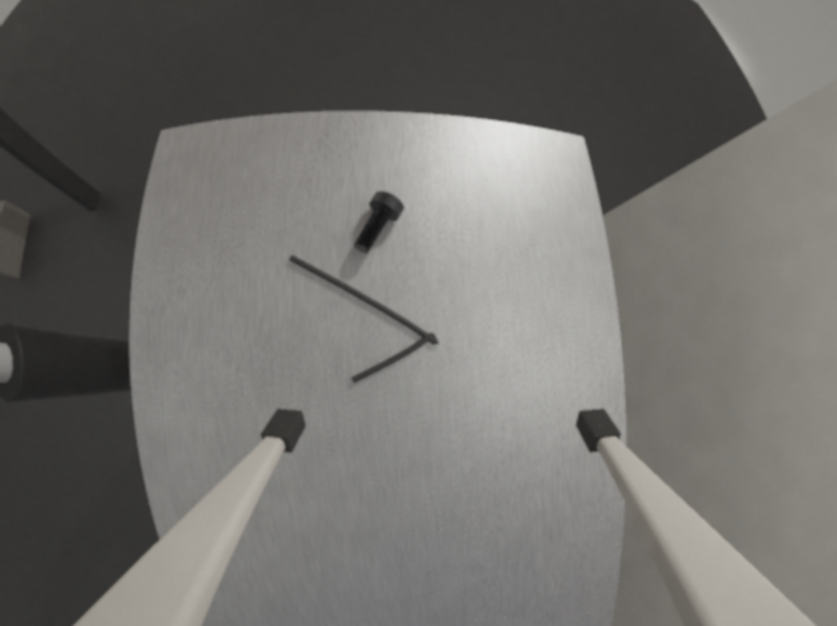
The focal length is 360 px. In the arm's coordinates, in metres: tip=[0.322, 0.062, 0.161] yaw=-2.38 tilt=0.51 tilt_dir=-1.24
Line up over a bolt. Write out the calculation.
Bolt: at (380, 214)
Going straight down, the gripper lands at: (389, 384)
Gap right in the image ≈ -0.013 m
Gap up in the image ≈ 0.143 m
Image right, in the arm's axes = (cos(yaw), sin(yaw)) = (cos(-2.38), sin(-2.38)) = (-0.724, -0.690)
Image up, in the arm's axes = (-sin(yaw), cos(yaw)) = (0.690, -0.724)
Move = gap right * image right + gap up * image up = -0.013 * (-0.724, -0.690) + 0.143 * (0.690, -0.724) = (0.108, -0.095) m
Target = tip + move = (0.322, 0.062) + (0.108, -0.095) = (0.430, -0.033) m
Length of the move = sqrt(0.108^2 + (-0.095)^2) = 0.144 m
Already lined up (within 0.02 m)? 0.144 >= 0.02, so no
